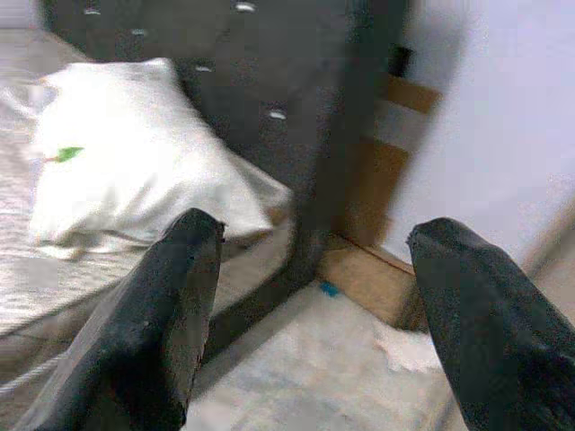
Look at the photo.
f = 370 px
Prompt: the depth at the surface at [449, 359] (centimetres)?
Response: 8.1 cm

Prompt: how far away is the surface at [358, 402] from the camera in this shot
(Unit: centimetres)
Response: 90.6 cm

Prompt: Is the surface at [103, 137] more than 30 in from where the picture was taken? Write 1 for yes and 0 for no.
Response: 0

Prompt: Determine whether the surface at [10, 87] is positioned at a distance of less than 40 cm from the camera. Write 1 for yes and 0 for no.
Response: 0

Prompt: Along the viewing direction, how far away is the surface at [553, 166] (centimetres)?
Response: 85.2 cm

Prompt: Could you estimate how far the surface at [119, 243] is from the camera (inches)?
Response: 23.7 in

